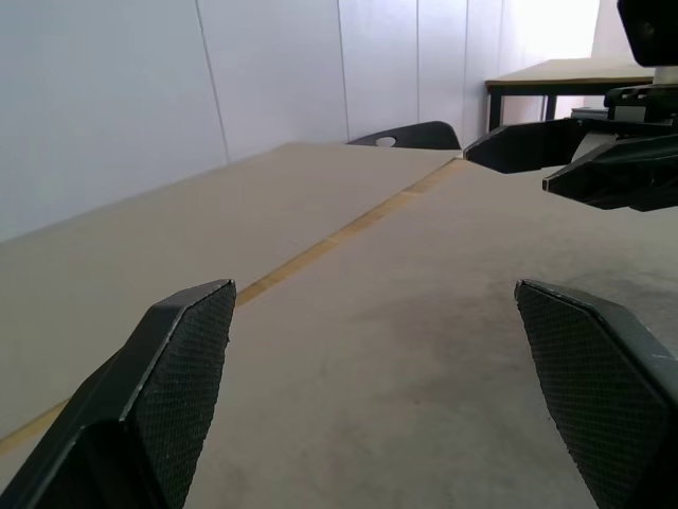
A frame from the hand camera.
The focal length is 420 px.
Input: Please tell me whether the spot at pixel (x=408, y=365) or the spot at pixel (x=434, y=270) is farther from the camera. Reply in plain English.
Output: When the spot at pixel (x=408, y=365) and the spot at pixel (x=434, y=270) are compared by camera distance, the farther is the spot at pixel (x=434, y=270).
Input: How much distance separates the camera from the spot at pixel (x=574, y=193)? Reply in plain English.
Output: The spot at pixel (x=574, y=193) sits 177 millimetres from the camera.
Input: Please give distance of the spot at pixel (x=297, y=470) from the spot at pixel (x=357, y=461). Reply in plain English.
Output: As the crow flies, the spot at pixel (x=297, y=470) to the spot at pixel (x=357, y=461) is 25 millimetres.
Input: Estimate the camera's range to the spot at pixel (x=288, y=472). Reply in plain English.
Output: In this image, the depth of the spot at pixel (x=288, y=472) is roughly 171 millimetres.
Input: Quick one: depth of the spot at pixel (x=297, y=470)? Reply in plain English.
Output: The estimated depth of the spot at pixel (x=297, y=470) from the camera is 171 millimetres.
